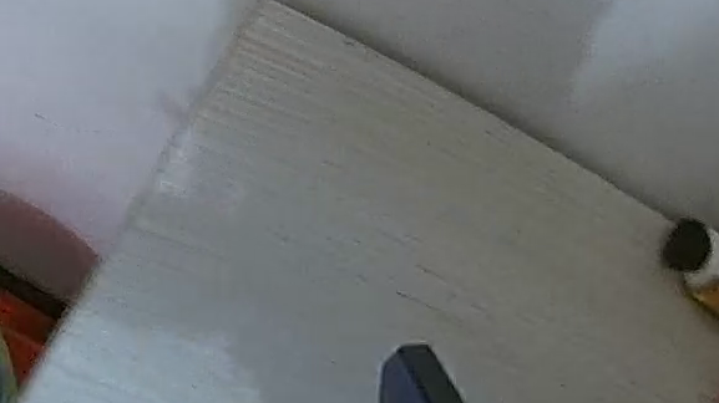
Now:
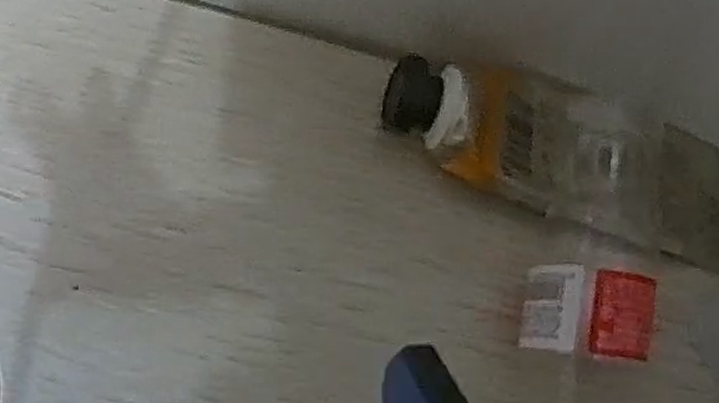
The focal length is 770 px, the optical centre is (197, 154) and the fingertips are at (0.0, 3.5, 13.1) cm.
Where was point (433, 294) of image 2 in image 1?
[668, 378]
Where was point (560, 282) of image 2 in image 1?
out of view
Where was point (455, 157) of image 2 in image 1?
[708, 291]
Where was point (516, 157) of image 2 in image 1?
out of view
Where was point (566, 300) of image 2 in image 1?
out of view
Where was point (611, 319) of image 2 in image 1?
out of view
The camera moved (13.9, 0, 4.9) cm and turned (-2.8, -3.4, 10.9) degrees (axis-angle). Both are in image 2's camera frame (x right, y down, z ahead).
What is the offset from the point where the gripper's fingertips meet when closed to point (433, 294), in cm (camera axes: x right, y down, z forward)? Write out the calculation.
Same point in image 1: (668, 378)
Lens distortion: too large to triangulate
Depth ≈ 17.1 cm
Right of the camera ≈ 5.5 cm
Down from the camera ≈ 3.2 cm
Offset = (right, down, depth) − fingertips = (5.5, 3.2, 17.1) − (0.0, 3.5, 13.1) = (5.5, -0.3, 4.0) cm
Would the fingertips close on that exact spot? no
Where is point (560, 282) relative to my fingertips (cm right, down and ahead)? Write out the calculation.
Same point in image 1: out of view, so can't triangulate
Depth ≈ 16.4 cm
Right of the camera ≈ 8.5 cm
Down from the camera ≈ 3.0 cm
Offset = (right, down, depth) − fingertips = (8.5, 3.0, 16.4) − (0.0, 3.5, 13.1) = (8.5, -0.5, 3.3) cm
Would the fingertips close on that exact spot? no
